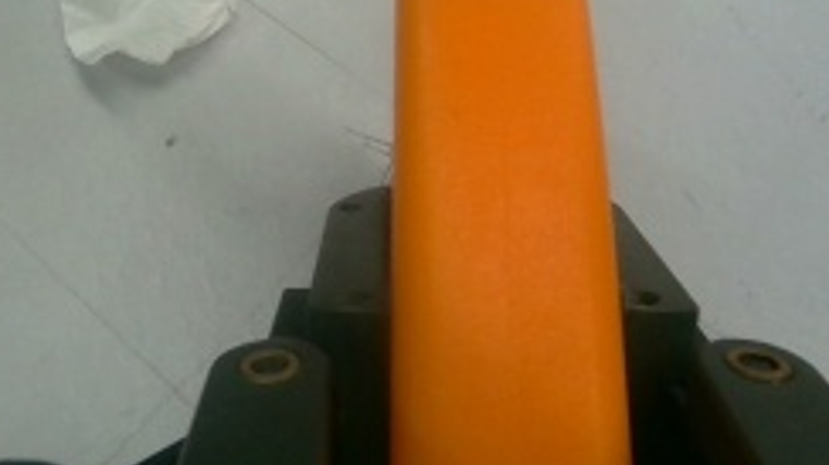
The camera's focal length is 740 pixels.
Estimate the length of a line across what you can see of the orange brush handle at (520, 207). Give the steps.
True size ≈ 2.2 cm
Opposite edges: (395, 207), (606, 207)
Size in pixels = 606 − 395 = 211 px
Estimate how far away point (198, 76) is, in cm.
20.9
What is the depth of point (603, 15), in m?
0.214
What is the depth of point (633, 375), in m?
0.078
